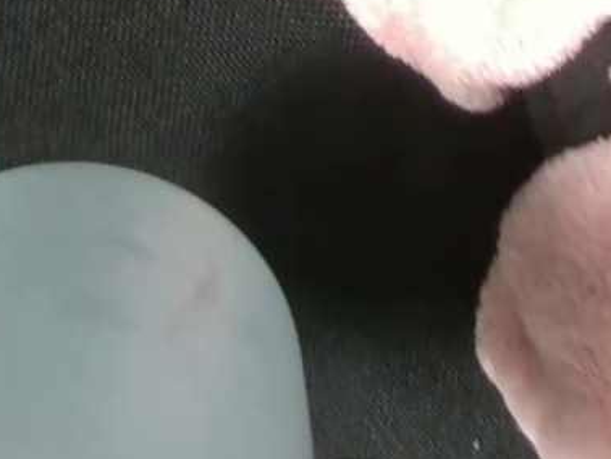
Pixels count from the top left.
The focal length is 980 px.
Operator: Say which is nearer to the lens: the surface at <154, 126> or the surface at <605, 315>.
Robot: The surface at <605, 315>.
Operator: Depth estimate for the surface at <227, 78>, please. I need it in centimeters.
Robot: About 23.7 centimeters.
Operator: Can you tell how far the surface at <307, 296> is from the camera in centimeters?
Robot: About 24.3 centimeters.
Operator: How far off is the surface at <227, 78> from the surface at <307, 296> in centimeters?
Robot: About 5.7 centimeters.
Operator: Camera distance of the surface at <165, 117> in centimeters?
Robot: About 23.9 centimeters.
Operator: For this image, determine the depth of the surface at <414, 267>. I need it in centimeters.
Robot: About 24.1 centimeters.
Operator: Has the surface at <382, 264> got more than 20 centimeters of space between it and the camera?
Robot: Yes.
